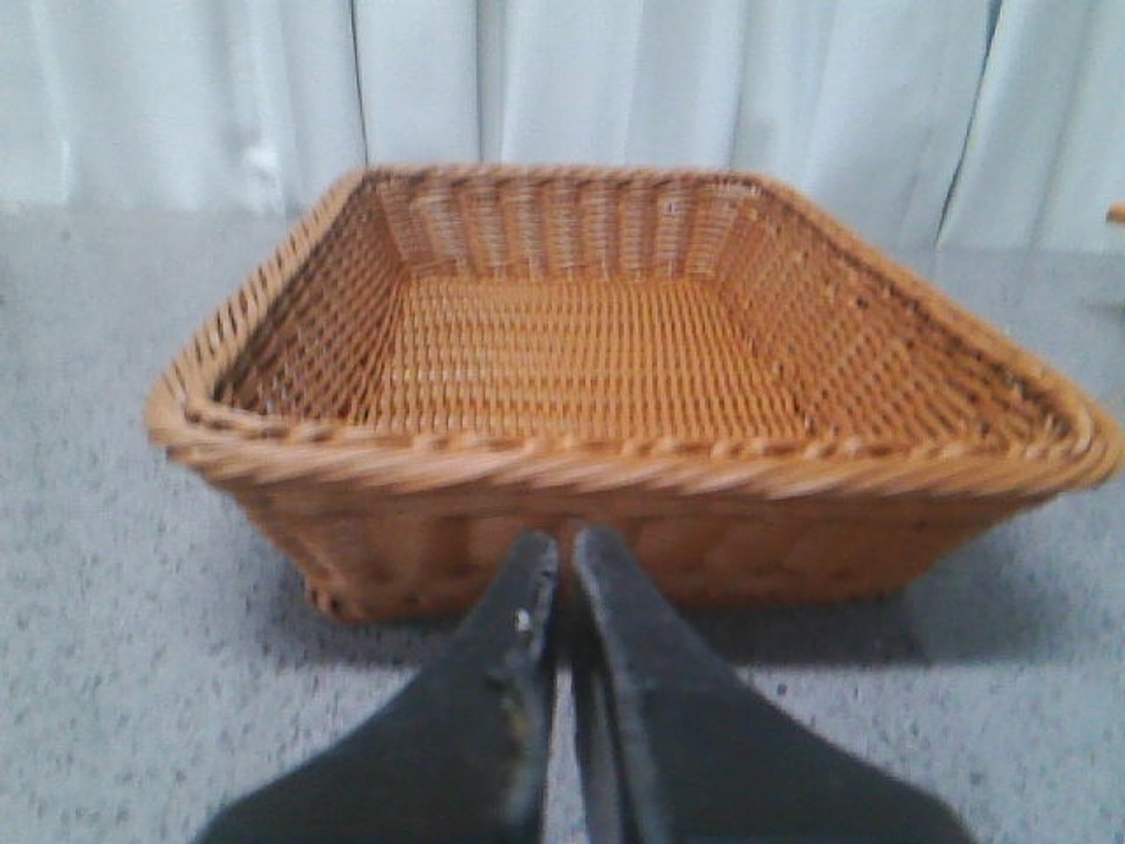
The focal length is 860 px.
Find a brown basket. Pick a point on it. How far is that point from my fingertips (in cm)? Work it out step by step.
Where the fingertips would meet: pixel (560, 633), depth ~ 11.6 cm
Brown basket: pixel (475, 352), depth ~ 39.0 cm
Forward = object depth - fingertip depth = 39.0 - 11.6 = 27.4 cm
Right of the fingertips ~ -3.9 cm
Down from the fingertips ~ -4.9 cm
Straight-line distance = sqrt(forward**2 + right**2 + down**2) = sqrt(27.4**2 + (-3.9)**2 + (-4.9)**2) = 28.1 cm
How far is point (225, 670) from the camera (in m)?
0.223
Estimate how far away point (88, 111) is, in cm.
61.5
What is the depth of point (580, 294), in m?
0.469
